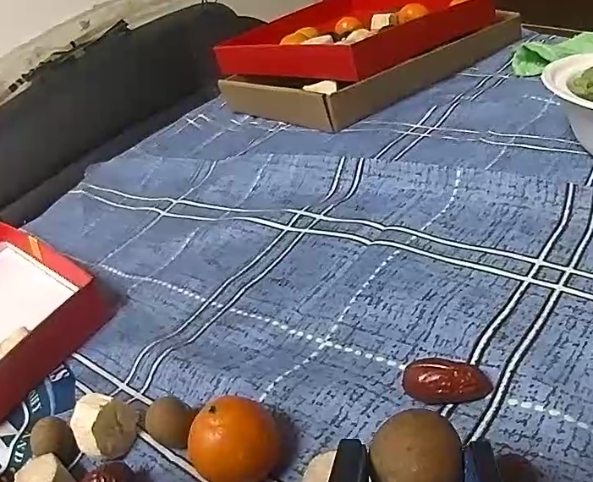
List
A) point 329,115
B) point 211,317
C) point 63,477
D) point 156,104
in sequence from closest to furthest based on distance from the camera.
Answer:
point 63,477 → point 211,317 → point 329,115 → point 156,104

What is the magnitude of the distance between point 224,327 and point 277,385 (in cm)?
6.1

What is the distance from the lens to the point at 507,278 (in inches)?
9.01

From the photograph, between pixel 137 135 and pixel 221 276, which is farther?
pixel 137 135

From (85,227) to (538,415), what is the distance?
0.42m

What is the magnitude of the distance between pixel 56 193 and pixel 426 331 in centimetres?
121.7

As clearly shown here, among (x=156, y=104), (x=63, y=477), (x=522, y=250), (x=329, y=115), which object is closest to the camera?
(x=63, y=477)

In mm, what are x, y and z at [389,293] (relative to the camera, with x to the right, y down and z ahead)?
(44, 25, 245)

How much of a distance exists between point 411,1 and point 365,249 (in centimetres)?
46.5

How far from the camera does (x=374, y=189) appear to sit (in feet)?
1.11

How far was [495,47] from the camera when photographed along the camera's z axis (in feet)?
1.75

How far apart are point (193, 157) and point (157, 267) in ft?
0.62

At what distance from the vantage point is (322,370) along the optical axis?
21.6 centimetres

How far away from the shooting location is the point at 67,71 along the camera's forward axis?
128.4 centimetres

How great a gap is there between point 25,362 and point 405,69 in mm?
400

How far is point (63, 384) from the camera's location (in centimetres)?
27.4

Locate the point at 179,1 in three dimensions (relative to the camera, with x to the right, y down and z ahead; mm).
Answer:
(-387, -741, 1464)

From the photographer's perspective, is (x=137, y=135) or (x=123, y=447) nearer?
(x=123, y=447)

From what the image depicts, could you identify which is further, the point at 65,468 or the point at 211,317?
the point at 211,317

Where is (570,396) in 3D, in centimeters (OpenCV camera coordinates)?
(9.8, 5.5, 16.3)

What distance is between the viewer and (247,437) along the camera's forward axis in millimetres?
171

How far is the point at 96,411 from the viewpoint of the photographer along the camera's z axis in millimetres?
208

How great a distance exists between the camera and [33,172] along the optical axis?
1198 millimetres
